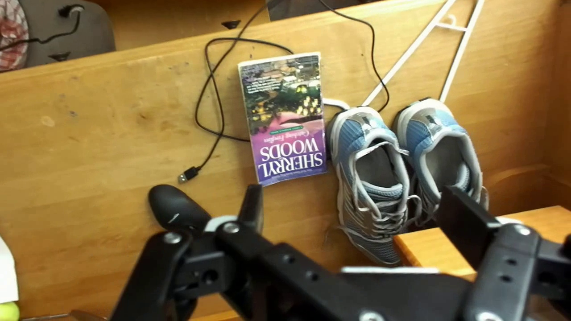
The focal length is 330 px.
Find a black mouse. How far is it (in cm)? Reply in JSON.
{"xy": [179, 214], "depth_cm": 49.7}
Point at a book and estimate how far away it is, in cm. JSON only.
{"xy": [280, 79], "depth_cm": 42.1}
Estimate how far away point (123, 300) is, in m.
0.082
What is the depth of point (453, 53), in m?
0.472
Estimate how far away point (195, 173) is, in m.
0.495
